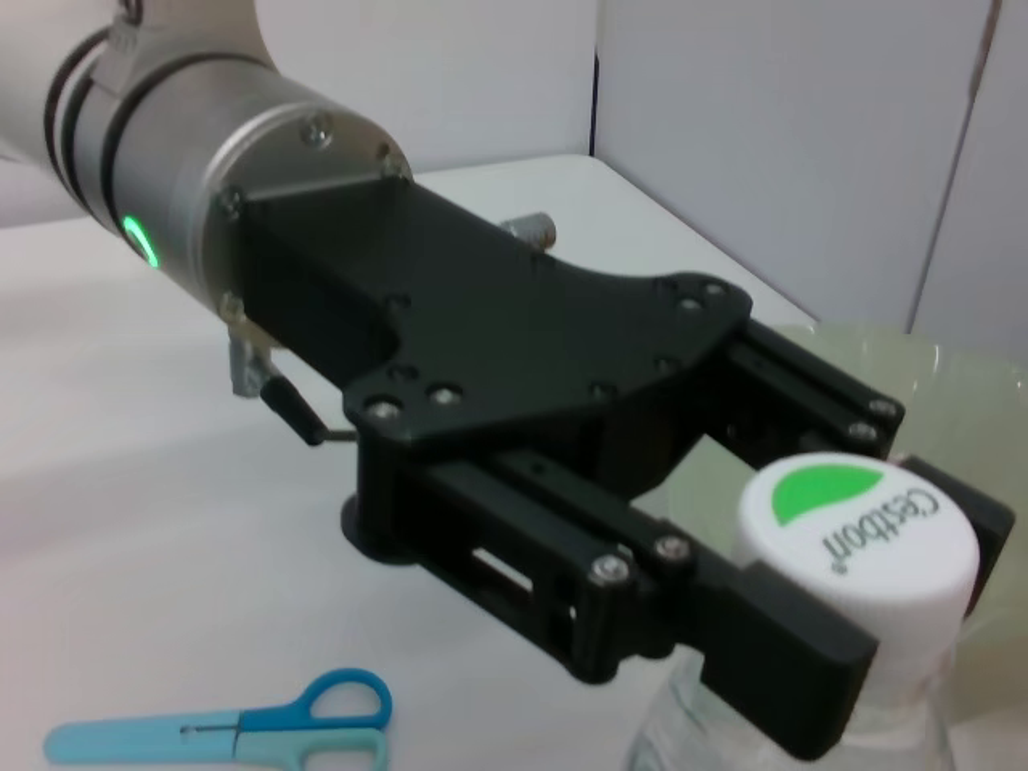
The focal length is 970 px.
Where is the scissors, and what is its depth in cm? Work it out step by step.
Position in the image: (243, 738)
Opposite edges: (101, 719), (389, 719)
Apparent span = 389 - 101 = 288 px
Real span ≈ 10.6 cm
Distance = focal length * real span / apparent span = 970 * 10.6 / 288 = 35.7 cm
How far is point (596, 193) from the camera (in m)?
0.792
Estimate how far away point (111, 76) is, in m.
0.221
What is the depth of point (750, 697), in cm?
12.9
